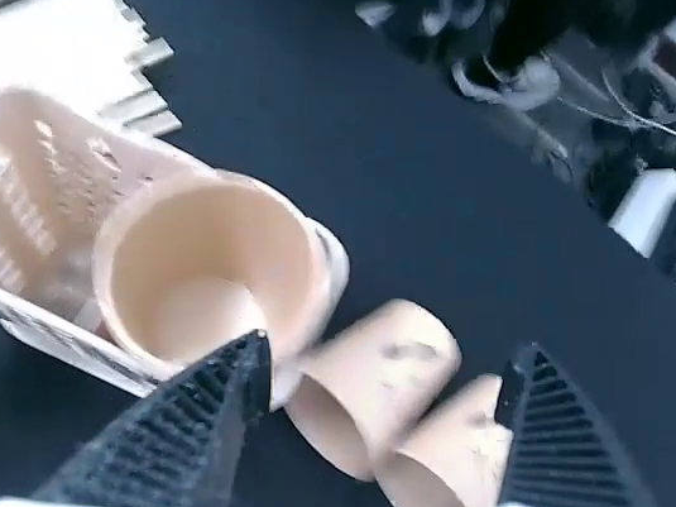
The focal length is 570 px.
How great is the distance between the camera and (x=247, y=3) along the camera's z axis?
0.43 m

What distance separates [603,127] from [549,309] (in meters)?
1.02

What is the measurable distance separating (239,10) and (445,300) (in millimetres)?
262

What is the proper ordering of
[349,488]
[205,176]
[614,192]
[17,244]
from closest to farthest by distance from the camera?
[205,176] → [17,244] → [349,488] → [614,192]

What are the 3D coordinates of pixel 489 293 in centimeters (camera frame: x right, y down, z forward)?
(10.7, 2.9, 41.2)

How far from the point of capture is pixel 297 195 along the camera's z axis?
39.4cm

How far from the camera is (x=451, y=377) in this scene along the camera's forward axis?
1.259 ft

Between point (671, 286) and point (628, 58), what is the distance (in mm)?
1163

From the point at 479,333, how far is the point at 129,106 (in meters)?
0.28

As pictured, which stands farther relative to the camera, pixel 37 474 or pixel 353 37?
pixel 353 37

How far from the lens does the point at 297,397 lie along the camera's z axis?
1.121 feet

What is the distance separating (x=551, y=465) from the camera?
3.58 inches

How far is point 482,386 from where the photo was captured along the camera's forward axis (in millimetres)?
356

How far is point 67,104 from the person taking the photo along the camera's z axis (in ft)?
0.71

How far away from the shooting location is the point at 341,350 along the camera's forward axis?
313 mm

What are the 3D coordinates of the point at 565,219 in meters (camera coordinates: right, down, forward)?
(0.174, -0.026, 0.452)

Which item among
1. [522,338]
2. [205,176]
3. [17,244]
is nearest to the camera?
[205,176]

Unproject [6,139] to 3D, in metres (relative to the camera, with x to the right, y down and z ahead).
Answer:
(-0.135, -0.046, 0.228)

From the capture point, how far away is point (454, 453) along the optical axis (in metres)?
0.30

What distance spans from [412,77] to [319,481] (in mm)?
301

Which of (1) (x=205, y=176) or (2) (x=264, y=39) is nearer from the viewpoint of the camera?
(1) (x=205, y=176)

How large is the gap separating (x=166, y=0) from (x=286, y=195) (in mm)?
172

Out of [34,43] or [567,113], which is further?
[567,113]
